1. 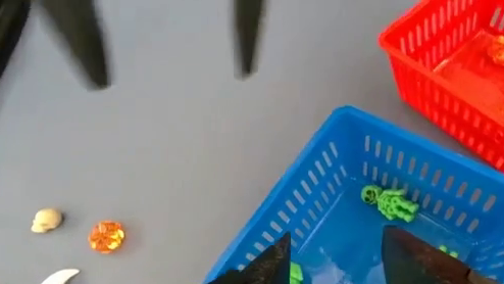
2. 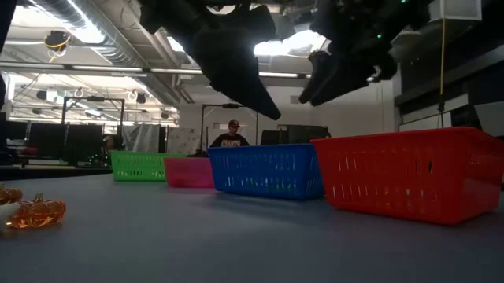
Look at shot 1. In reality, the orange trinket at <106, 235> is 2.7 centimetres wide.
